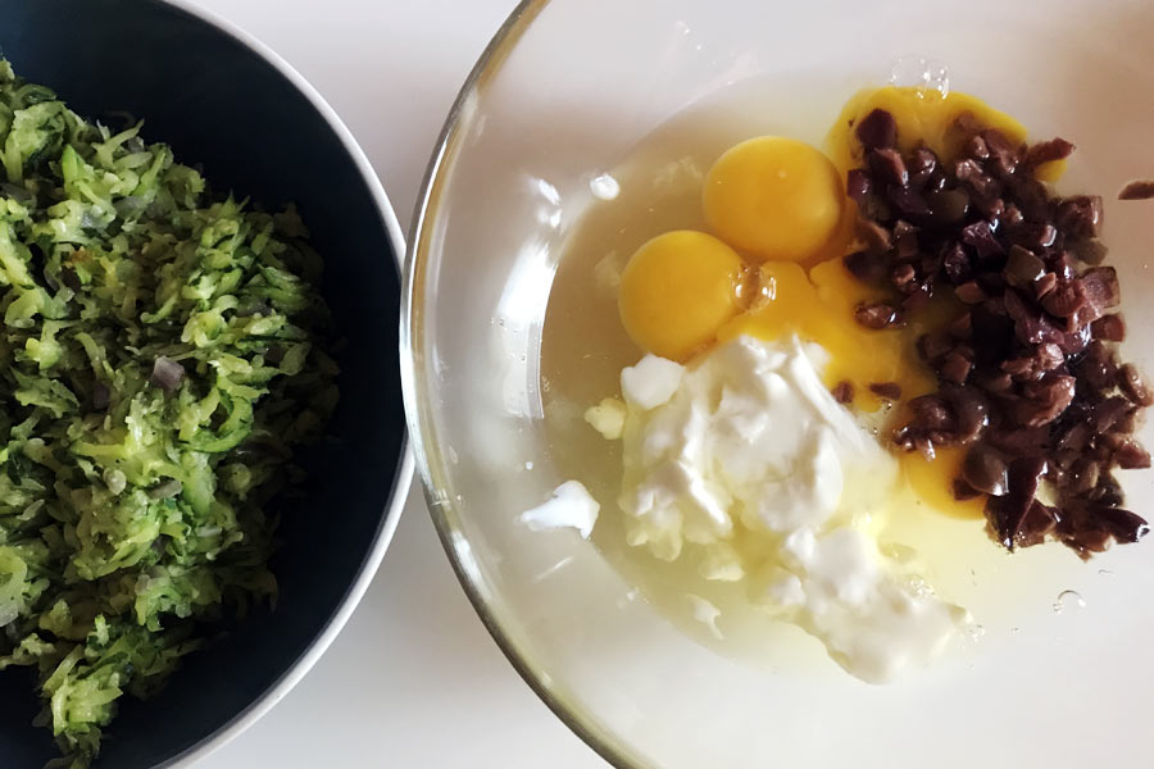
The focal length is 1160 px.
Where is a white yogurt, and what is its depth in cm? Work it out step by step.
Location: (776, 496)
Edges: (645, 358), (927, 660)
Size in pixels = sqrt((927 - 645)^2 + (660 - 358)^2) = 413 px
True size: about 11.3 cm
Depth = focal length * true size / size in pixels = 1160 * 11.3 / 413 = 31.7 cm
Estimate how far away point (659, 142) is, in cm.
35.9
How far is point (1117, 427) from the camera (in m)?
0.333
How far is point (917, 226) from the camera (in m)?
0.334
